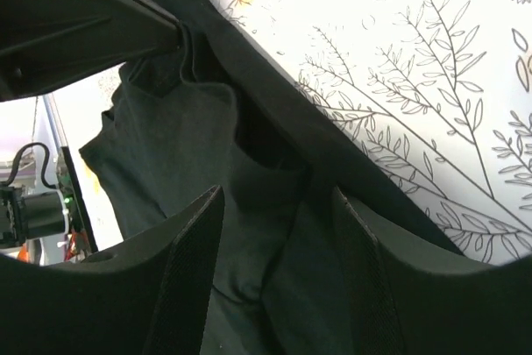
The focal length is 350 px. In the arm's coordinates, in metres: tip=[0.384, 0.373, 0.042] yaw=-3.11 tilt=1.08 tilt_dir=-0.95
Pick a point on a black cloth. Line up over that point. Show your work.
Black cloth: pixel (203, 116)
Where the gripper would land: (283, 191)
Error right in the picture ≈ -0.069 m
Error up in the picture ≈ 0.035 m
Picture right, in the arm's axes = (cos(yaw), sin(yaw)) = (cos(-3.11), sin(-3.11)) = (-1.000, -0.032)
Picture up, in the arm's axes = (-sin(yaw), cos(yaw)) = (0.032, -1.000)
Move = error right * picture right + error up * picture up = -0.069 * (-1.000, -0.032) + 0.035 * (0.032, -1.000) = (0.070, -0.033) m
Goal = tip + move = (0.384, 0.373) + (0.070, -0.033) = (0.454, 0.340) m
Distance to move = sqrt(0.070^2 + (-0.033)^2) = 0.077 m
Lined up to begin with (within 0.02 m)? 0.077 >= 0.02, so no
